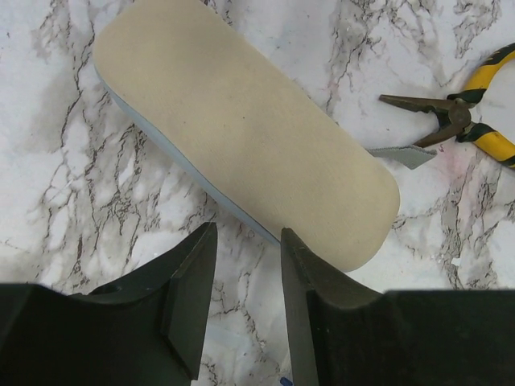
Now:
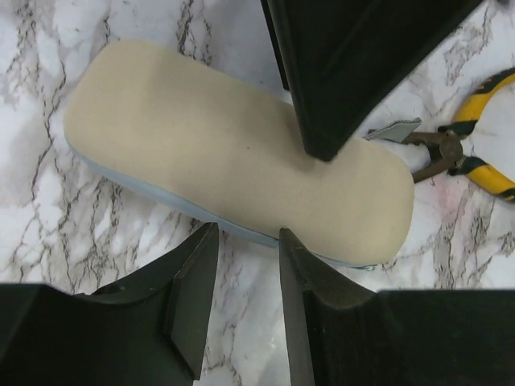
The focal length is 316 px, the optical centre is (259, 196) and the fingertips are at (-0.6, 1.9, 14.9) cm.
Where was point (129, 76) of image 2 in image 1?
[159, 24]
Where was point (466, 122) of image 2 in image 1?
[475, 90]
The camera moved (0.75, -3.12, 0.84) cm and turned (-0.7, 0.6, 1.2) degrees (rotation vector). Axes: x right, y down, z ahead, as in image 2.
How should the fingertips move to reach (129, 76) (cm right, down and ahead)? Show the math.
Same point in image 1: (159, 24)
Lens distortion: small
With the camera's turn undone = (159, 24) rotated by (0.7, -0.6, -1.2) degrees = (151, 21)
Shift in y = 21 - 76 = -55 px
Pixels from centre = 21 - 196 = -175 px
Depth = (focal length * move down - pixels from centre * move ahead) / shift = (316 * (-3.12) - (-175) * 0.84) / (-55) = (-985.92 - (-147)) / (-55) = -838.92 / (-55) = 15.3 cm
Right of the camera = (x - centre x) * depth / focal length = (129 - 259) * 15.3 / 316 = -6.3 cm
Down from the camera = (y - centre y) * depth / focal length = (76 - 196) * 15.3 / 316 = -5.8 cm
Offset = (right, down, depth) - fingertips = (-6.3, -5.8, 15.3) - (-0.6, 1.9, 14.9) = (-5.7, -7.7, 0.4) cm
Between the fingers? no
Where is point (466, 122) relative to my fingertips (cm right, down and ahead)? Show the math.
Same point in image 1: (475, 90)
Lens distortion: small
With the camera's turn undone = (475, 90) rotated by (0.7, -0.6, -1.2) degrees = (469, 82)
Shift in y = 82 - 122 = -40 px
Pixels from centre = 82 - 196 = -114 px
Depth = (focal length * move down - pixels from centre * move ahead) / shift = (316 * (-3.12) - (-114) * 0.84) / (-40) = (-985.92 - (-95.76)) / (-40) = -890.16 / (-40) = 22.3 cm
Right of the camera ~ 14.8 cm
Down from the camera ~ -5.3 cm
Offset = (right, down, depth) - fingertips = (14.8, -5.3, 22.3) - (-0.6, 1.9, 14.9) = (15.4, -7.2, 7.4) cm
Between the fingers? no
